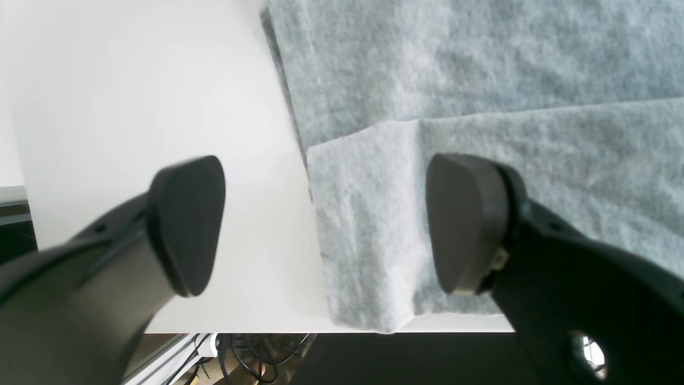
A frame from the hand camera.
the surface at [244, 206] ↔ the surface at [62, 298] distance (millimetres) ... 172
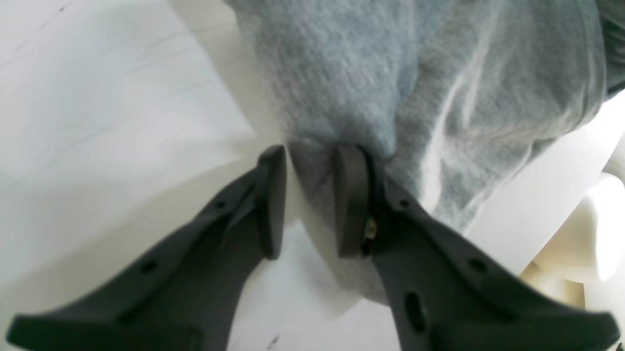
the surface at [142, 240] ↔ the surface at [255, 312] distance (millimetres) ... 58
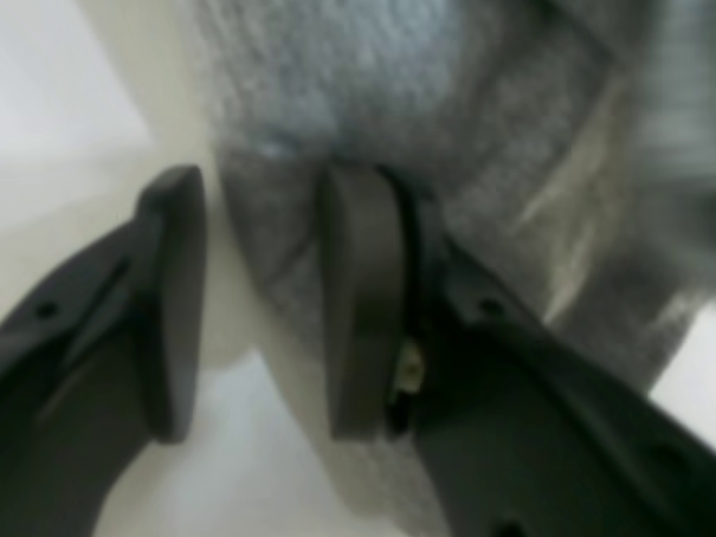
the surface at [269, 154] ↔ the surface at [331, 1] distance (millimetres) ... 27
